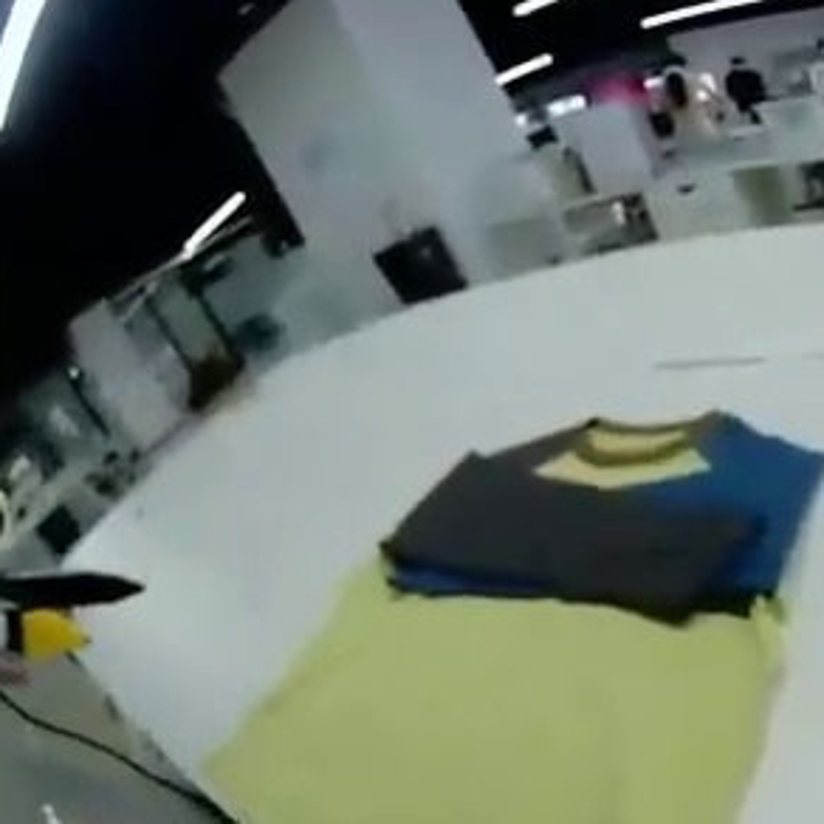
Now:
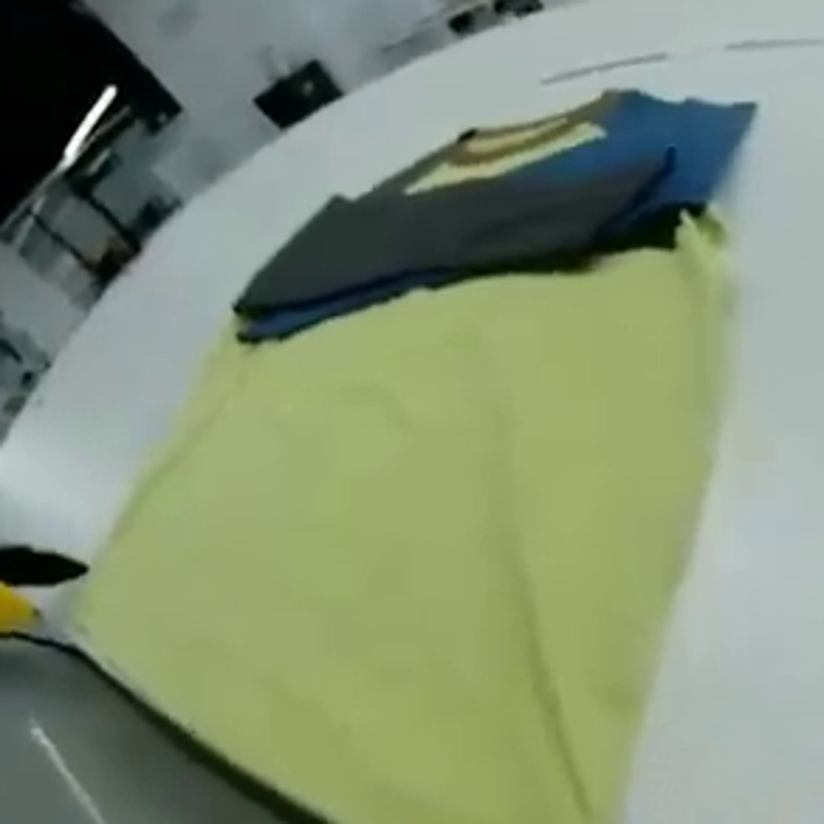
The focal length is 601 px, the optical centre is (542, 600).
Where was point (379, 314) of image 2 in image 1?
[515, 609]
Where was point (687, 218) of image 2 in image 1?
[760, 600]
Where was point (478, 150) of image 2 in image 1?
[600, 448]
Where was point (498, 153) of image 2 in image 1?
[617, 459]
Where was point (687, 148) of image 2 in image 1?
[770, 506]
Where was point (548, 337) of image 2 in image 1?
[651, 683]
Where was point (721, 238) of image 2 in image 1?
[783, 616]
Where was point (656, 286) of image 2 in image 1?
[732, 656]
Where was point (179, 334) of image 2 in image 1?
[310, 527]
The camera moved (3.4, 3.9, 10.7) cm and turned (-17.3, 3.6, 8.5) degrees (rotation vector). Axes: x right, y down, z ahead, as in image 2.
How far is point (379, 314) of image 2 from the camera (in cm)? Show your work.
In image 1: (515, 609)
Lens distortion: too large to triangulate
Depth ≈ 27.4 cm
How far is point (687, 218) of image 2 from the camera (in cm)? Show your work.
In image 1: (760, 600)
Lens distortion: too large to triangulate
Depth ≈ 19.5 cm
